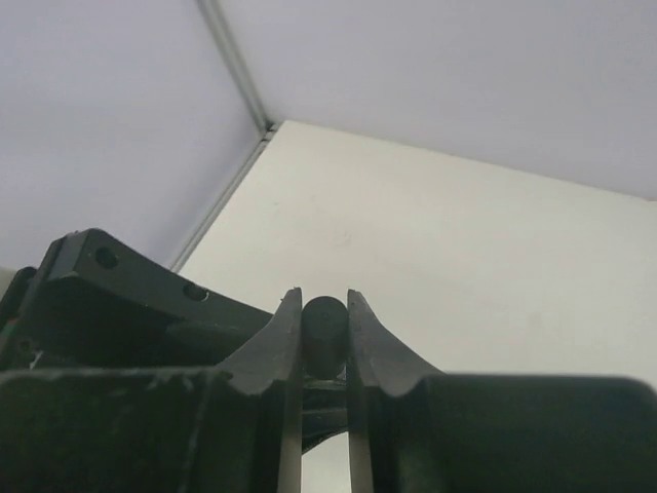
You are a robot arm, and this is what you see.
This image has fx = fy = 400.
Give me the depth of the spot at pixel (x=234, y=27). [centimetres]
73 centimetres

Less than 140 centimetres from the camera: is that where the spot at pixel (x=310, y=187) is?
Yes

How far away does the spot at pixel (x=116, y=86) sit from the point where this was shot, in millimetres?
608 millimetres

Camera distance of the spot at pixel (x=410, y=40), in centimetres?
59 centimetres

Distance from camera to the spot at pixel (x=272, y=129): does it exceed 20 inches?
Yes

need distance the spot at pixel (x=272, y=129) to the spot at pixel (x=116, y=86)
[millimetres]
378 millimetres

